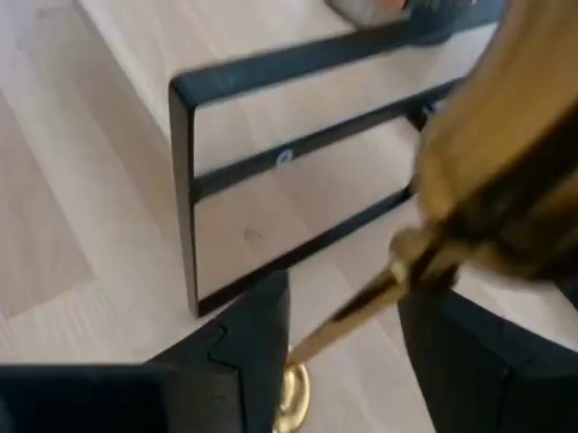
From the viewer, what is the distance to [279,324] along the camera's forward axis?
0.085m

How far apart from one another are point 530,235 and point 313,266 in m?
0.218

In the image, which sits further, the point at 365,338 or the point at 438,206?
the point at 365,338

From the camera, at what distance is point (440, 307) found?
0.258 ft

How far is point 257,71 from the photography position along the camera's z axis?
0.340 ft

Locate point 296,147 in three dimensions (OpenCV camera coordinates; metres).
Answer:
(0.003, -0.024, 0.134)

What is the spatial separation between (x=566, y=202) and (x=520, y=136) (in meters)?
0.013

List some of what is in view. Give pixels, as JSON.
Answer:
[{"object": "stem", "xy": [364, 302]}]

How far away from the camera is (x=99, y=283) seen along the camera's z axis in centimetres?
24.3

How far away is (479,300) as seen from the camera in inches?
11.44

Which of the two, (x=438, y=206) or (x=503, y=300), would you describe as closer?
(x=438, y=206)

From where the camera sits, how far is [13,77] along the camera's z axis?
305mm

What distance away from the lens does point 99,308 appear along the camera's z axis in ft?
0.772

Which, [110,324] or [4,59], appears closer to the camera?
[110,324]

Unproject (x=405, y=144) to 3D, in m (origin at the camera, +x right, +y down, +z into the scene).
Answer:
(0.109, -0.067, 0.359)

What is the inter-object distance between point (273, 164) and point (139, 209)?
172 millimetres

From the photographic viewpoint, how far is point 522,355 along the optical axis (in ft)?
0.193

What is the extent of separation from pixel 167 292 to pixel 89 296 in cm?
4.5
